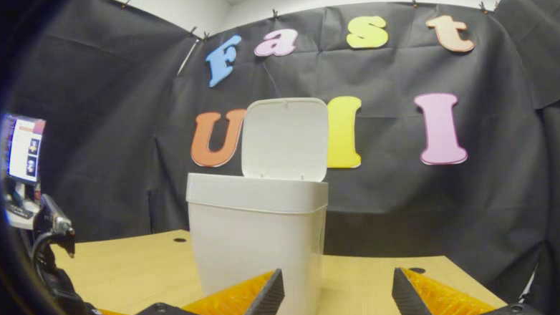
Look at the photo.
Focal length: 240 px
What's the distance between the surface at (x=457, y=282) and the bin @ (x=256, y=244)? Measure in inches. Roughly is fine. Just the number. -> 21
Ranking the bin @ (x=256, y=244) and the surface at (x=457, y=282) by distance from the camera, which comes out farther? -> surface at (x=457, y=282)
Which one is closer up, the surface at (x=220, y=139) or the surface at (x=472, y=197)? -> surface at (x=472, y=197)
